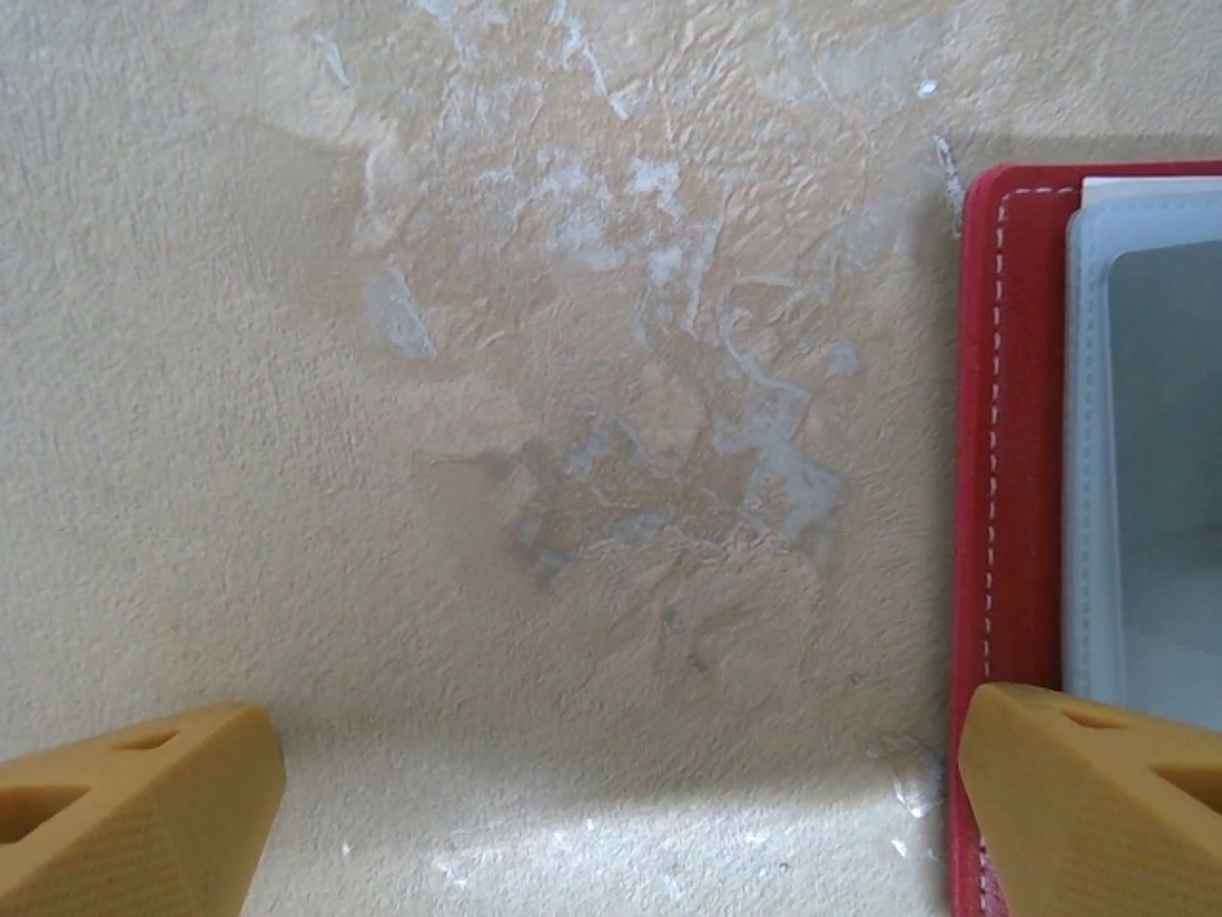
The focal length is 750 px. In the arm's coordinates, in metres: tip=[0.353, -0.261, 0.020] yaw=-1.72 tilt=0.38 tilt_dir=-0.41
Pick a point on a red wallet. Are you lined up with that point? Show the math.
Red wallet: pixel (1020, 209)
Where the gripper would land: (606, 711)
Gap right in the image ≈ 0.047 m
Gap up in the image ≈ 0.064 m
Image right, in the arm's axes = (cos(yaw), sin(yaw)) = (cos(-1.72), sin(-1.72)) = (-0.149, -0.989)
Image up, in the arm's axes = (-sin(yaw), cos(yaw)) = (0.989, -0.149)
Move = gap right · image right + gap up · image up = 0.047 · (-0.149, -0.989) + 0.064 · (0.989, -0.149) = (0.056, -0.056) m
Target = tip + move = (0.353, -0.261) + (0.056, -0.056) = (0.409, -0.317) m
Distance to move = √(0.056² + (-0.056)²) = 0.079 m
Lined up (within 0.02 m)? 0.079 ≥ 0.02, so no
